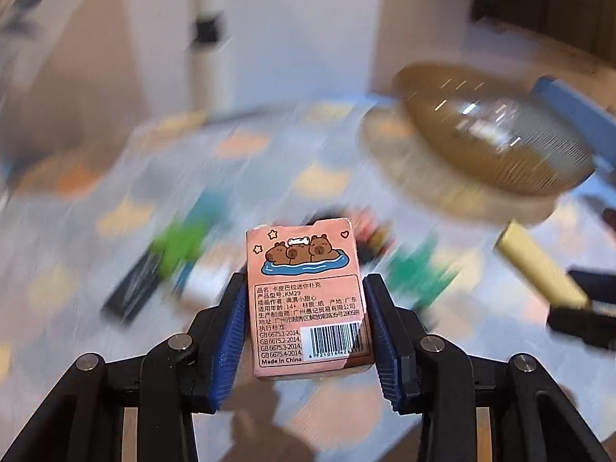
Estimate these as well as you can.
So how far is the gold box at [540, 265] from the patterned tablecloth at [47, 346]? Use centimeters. 30.9 cm.
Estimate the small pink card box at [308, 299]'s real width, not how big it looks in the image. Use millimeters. 39 mm.
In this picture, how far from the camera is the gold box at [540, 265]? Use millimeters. 121 mm.
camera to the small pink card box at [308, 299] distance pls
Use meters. 0.103 m.
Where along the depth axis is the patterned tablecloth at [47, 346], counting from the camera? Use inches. 6.2 in.
